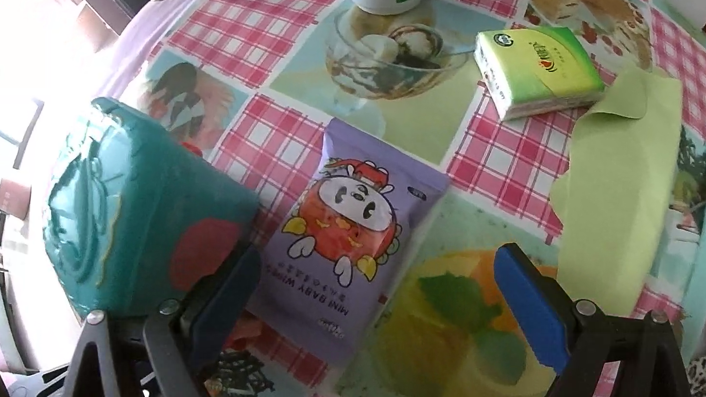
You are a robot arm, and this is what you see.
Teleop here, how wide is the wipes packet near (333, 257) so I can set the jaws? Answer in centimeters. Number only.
5

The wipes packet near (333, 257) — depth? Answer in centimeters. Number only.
12

